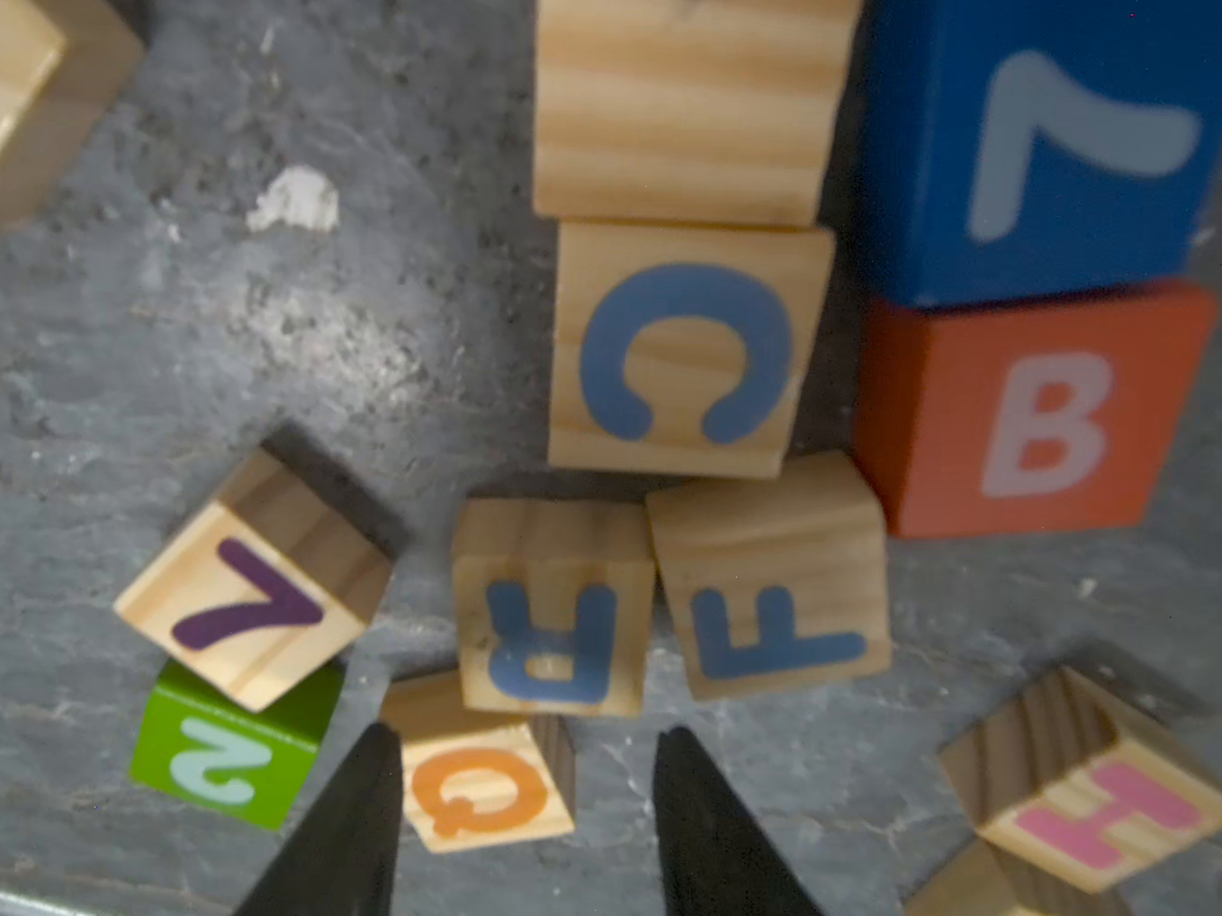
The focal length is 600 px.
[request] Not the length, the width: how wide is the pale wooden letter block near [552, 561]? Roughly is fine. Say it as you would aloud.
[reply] three centimetres
